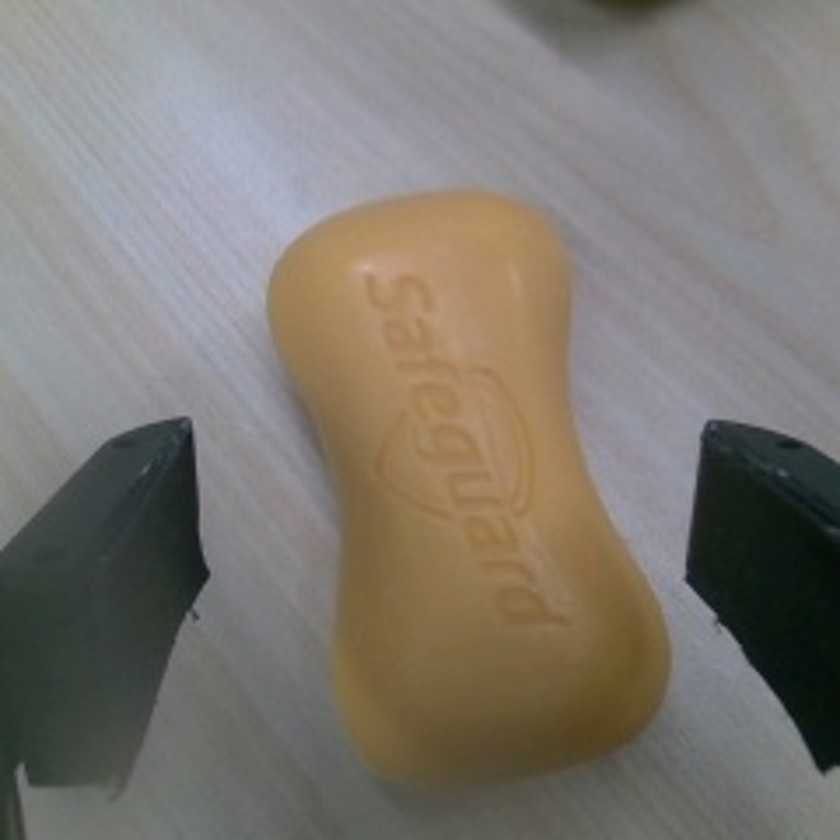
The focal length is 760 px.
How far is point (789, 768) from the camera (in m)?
0.126
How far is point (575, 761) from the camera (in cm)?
11.2
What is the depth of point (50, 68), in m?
0.163
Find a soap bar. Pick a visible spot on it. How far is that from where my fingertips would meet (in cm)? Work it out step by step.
Where the fingertips would meet: at (436, 478), depth ≈ 11.2 cm
Soap bar: at (498, 656), depth ≈ 10.5 cm
Ahead = object depth - fingertip depth = 10.5 - 11.2 = -0.7 cm
Right of the fingertips ≈ 0.8 cm
Down from the fingertips ≈ 2.4 cm
Straight-line distance = sqrt(ahead^2 + right^2 + down^2) = sqrt((-0.7)^2 + 0.8^2 + 2.4^2) = 2.6 cm
